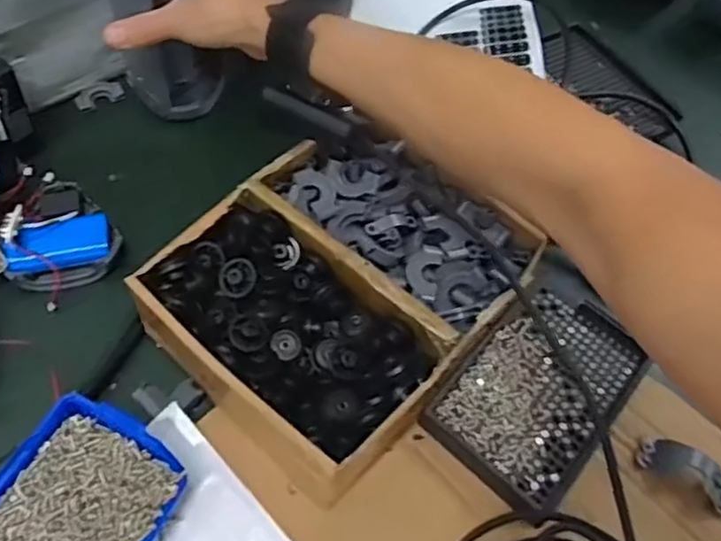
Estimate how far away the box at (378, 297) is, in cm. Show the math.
Edge pixels: (204, 212), (418, 421)
Real span ≈ 19.3 cm
Apparent span = √((418 − 204)² + (421 − 212)²) = 299 px
Focal length ≈ 690 px
Depth = focal length × real span ÷ apparent span = 690 × 19.3 ÷ 299 = 44.5 cm
